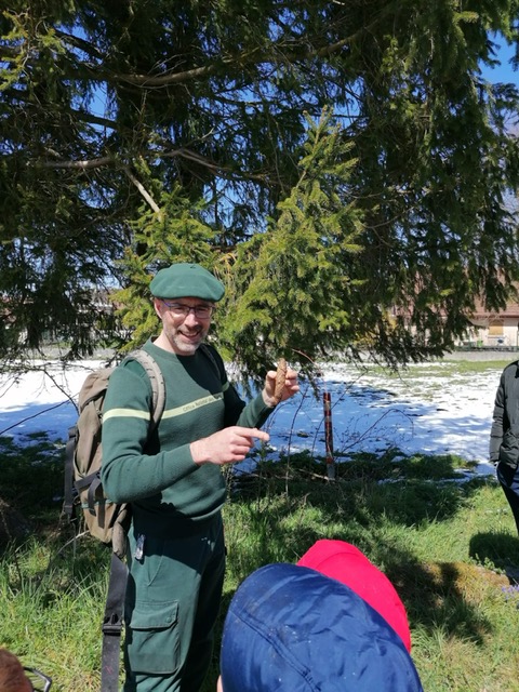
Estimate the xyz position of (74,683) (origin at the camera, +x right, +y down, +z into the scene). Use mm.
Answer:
(-909, 1657, 2441)

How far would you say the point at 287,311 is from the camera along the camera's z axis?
10.2 ft

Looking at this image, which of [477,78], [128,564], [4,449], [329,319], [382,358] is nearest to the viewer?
[128,564]

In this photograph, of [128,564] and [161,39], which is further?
[161,39]

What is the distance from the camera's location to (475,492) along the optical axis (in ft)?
18.0

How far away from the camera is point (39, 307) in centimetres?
443

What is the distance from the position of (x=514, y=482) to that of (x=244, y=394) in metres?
2.30

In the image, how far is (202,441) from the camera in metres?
1.43

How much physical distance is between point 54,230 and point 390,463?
5156 mm

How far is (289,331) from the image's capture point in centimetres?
318

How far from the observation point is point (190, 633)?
1.88 metres

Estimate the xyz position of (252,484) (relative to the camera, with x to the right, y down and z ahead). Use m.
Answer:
(-0.08, 1.59, 5.70)

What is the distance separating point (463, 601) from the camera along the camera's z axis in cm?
322

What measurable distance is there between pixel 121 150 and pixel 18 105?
863 millimetres

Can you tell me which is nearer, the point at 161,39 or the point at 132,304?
the point at 132,304

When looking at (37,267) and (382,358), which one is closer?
(37,267)

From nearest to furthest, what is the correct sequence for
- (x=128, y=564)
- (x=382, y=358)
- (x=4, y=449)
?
(x=128, y=564)
(x=382, y=358)
(x=4, y=449)

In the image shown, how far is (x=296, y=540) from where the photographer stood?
3928 mm

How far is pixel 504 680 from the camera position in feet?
8.63

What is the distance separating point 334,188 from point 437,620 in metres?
2.81

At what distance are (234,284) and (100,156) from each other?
1.94 metres

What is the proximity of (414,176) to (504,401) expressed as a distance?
6.12 feet

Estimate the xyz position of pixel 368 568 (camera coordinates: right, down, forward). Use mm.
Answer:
(287, 588, 1317)
